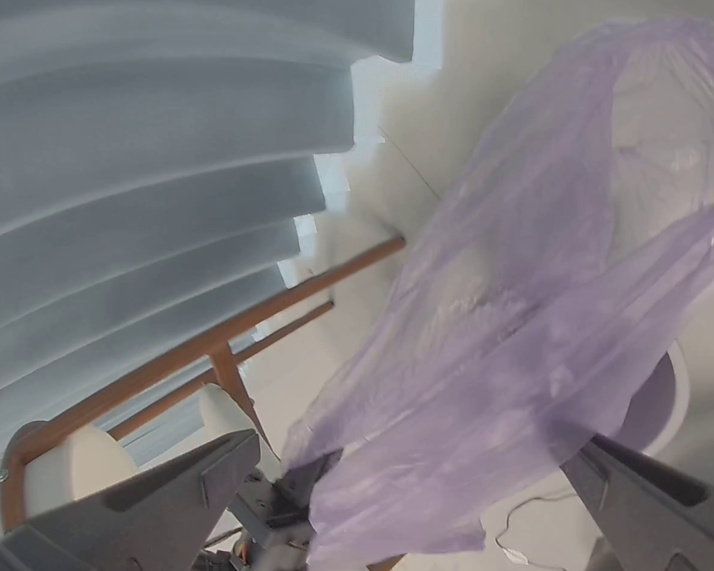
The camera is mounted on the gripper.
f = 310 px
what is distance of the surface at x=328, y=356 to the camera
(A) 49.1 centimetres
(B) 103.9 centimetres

B

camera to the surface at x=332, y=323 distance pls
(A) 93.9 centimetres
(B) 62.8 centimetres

A

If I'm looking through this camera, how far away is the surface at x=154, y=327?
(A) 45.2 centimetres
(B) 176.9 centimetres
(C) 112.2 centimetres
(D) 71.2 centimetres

D

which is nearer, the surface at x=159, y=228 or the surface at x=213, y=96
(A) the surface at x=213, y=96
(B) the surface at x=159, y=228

A

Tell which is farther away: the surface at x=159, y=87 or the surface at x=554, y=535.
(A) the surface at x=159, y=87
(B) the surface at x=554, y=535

B

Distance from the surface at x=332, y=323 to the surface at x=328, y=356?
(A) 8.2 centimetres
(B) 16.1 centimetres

B

